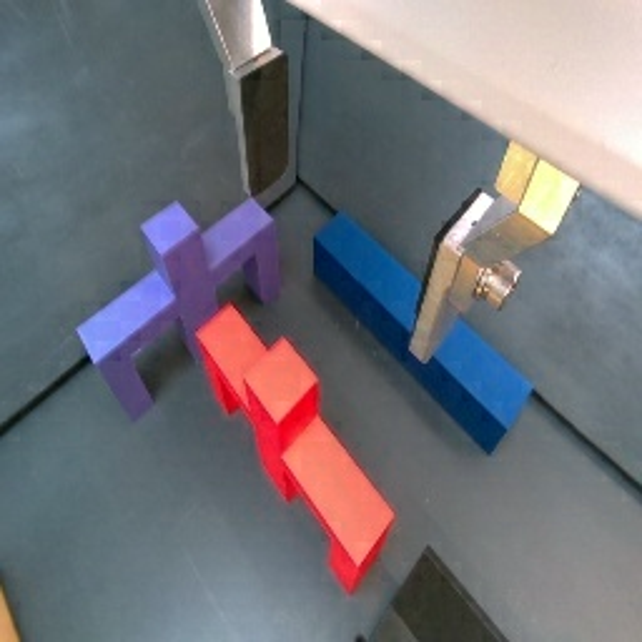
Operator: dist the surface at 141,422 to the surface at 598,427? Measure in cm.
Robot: 35.8 centimeters
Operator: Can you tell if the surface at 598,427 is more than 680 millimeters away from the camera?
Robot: No
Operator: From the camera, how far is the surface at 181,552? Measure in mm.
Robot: 273 millimeters
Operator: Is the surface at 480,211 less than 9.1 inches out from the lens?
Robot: Yes
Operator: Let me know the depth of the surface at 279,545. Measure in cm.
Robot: 27.5 centimeters
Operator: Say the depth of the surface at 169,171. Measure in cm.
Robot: 36.5 centimeters
